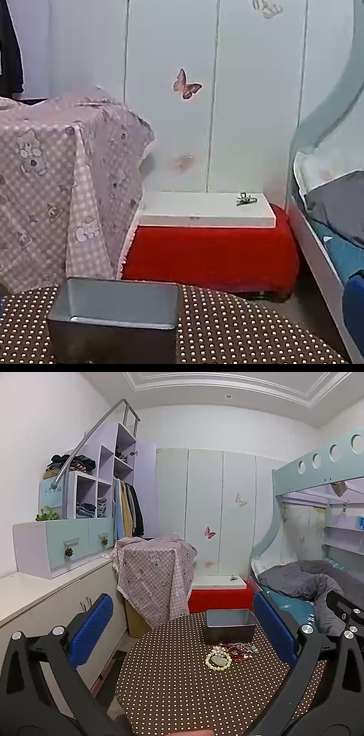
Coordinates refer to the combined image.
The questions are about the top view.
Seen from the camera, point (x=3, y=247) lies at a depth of four feet.
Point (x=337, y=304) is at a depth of four feet.
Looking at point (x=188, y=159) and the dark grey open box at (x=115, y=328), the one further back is point (x=188, y=159).
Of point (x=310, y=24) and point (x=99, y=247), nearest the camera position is point (x=99, y=247).
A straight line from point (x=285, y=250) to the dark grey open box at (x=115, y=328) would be four feet long.
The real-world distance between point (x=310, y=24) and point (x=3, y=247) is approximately five feet.
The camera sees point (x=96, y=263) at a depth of four feet.
